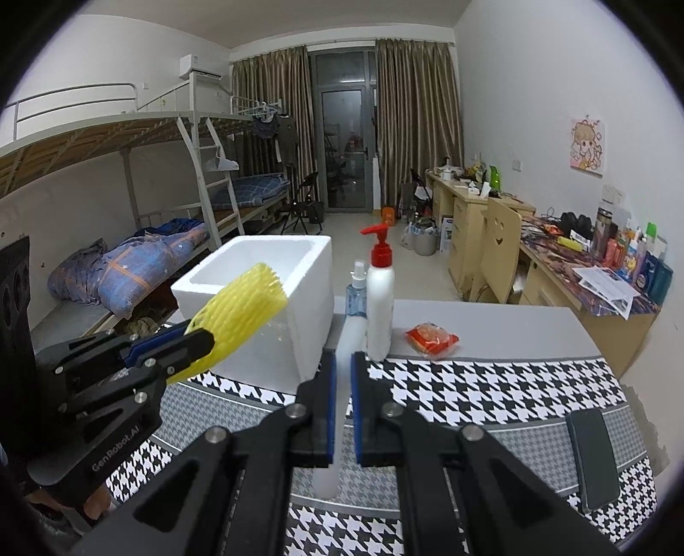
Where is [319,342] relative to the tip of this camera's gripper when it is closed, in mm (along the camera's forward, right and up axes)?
(254, -35, -39)

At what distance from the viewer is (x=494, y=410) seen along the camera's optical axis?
284 millimetres

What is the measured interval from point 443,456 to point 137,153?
9.893 ft

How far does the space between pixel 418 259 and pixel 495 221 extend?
55.25 inches

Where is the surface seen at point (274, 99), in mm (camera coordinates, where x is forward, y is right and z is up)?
(2951, -989, 2783)

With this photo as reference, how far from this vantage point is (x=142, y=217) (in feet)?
6.294

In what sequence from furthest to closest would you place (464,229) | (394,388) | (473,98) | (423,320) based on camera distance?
1. (473,98)
2. (464,229)
3. (423,320)
4. (394,388)

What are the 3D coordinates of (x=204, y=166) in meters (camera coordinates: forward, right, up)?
(1.734, -1.116, 1.008)

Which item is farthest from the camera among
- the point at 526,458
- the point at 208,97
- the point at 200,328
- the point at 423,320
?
the point at 208,97

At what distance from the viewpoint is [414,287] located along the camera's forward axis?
6.555ft

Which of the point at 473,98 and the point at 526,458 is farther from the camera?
the point at 473,98

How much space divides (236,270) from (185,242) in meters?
1.492

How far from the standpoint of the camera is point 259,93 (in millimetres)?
2936

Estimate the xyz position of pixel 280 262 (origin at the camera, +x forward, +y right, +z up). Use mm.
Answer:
(415, -101, 47)

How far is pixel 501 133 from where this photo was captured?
1769 mm

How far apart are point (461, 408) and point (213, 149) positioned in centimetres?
219.1

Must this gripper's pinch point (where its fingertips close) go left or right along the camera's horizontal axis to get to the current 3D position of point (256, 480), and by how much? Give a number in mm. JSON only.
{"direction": "left", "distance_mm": 22}

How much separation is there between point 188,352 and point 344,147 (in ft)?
12.905

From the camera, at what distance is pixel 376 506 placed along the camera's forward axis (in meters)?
0.200

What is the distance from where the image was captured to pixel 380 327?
352 millimetres

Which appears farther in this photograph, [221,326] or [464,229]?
[464,229]

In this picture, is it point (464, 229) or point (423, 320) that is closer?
point (423, 320)

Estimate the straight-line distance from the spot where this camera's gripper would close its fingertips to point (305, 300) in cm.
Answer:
17.9

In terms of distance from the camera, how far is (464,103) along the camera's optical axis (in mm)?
2550

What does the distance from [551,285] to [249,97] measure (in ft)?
14.003

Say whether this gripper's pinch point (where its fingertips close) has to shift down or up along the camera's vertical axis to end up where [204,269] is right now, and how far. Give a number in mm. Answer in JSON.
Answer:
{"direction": "up", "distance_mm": 68}

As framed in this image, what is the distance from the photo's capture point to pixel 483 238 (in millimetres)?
1266
